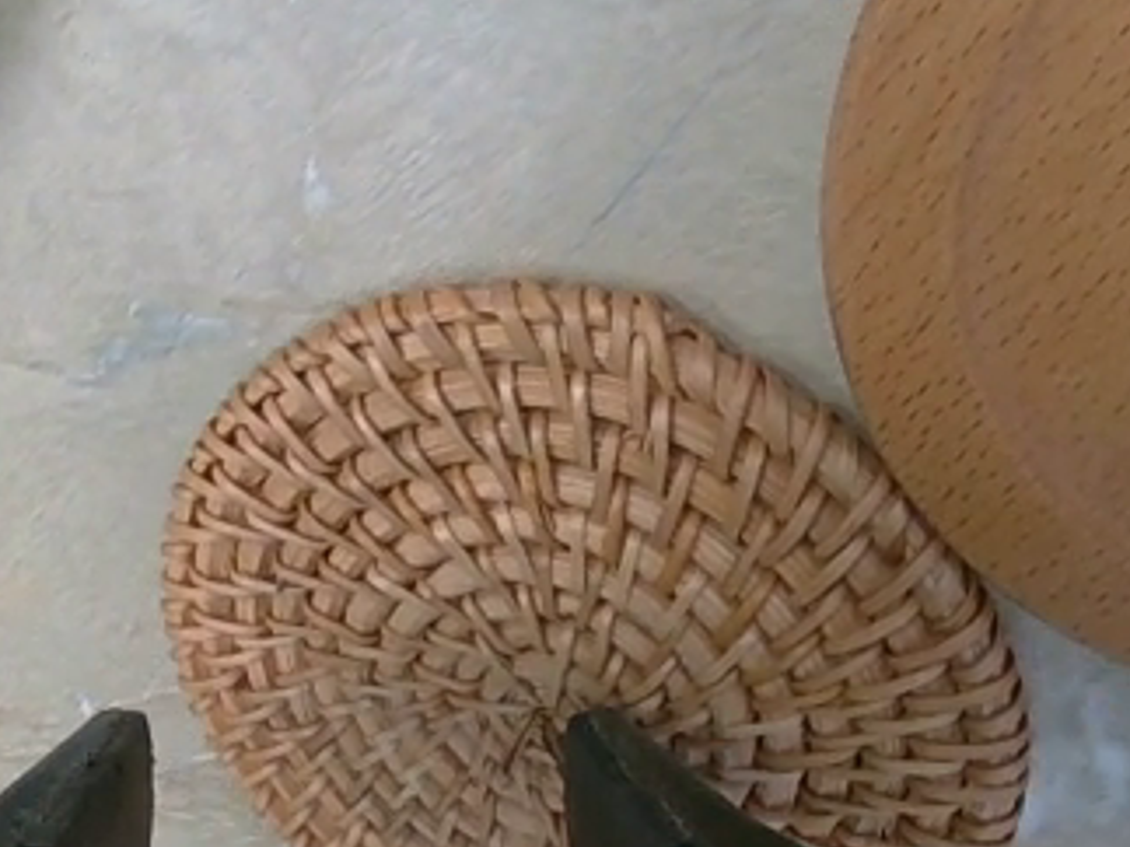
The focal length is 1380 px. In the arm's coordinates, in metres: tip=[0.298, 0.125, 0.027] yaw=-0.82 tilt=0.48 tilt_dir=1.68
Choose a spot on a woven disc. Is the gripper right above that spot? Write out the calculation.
Woven disc: pixel (481, 516)
Spot straight below the gripper: (393, 681)
Error right in the picture ≈ 0.010 m
Error up in the picture ≈ 0.024 m
Picture right, in the arm's axes = (cos(yaw), sin(yaw)) = (cos(-0.82), sin(-0.82)) = (0.682, -0.731)
Picture up, in the arm's axes = (-sin(yaw), cos(yaw)) = (0.731, 0.682)
Move = error right × picture right + error up × picture up = 0.010 × (0.682, -0.731) + 0.024 × (0.731, 0.682) = (0.024, 0.009) m
Target = tip + move = (0.298, 0.125) + (0.024, 0.009) = (0.322, 0.134) m
Distance to move = √(0.024² + 0.009²) = 0.026 m
Lined up (within 0.02 m)? 0.026 ≥ 0.02, so no
